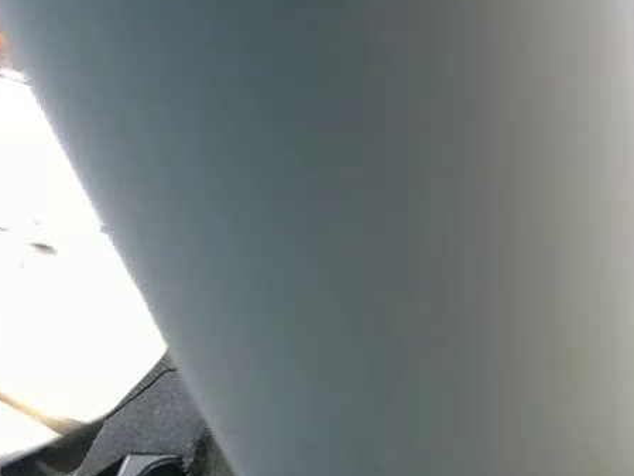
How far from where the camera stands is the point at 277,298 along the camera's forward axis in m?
0.051

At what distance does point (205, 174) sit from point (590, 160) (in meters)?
0.032

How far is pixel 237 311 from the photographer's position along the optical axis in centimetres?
5.4

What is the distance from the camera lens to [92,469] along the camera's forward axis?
6.6cm

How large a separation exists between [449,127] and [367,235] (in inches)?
0.42

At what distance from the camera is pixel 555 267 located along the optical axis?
1.91 inches

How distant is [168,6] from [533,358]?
0.043 metres

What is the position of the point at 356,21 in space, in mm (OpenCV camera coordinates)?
(3, -16, 40)

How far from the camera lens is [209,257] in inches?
2.06

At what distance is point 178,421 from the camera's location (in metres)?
0.070

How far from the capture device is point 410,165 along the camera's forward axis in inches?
1.73

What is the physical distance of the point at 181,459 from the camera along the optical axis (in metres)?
0.066

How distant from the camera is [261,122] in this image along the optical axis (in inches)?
1.74

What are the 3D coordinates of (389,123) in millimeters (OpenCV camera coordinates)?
(5, -9, 43)

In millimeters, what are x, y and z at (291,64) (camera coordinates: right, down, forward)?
(-2, -13, 42)
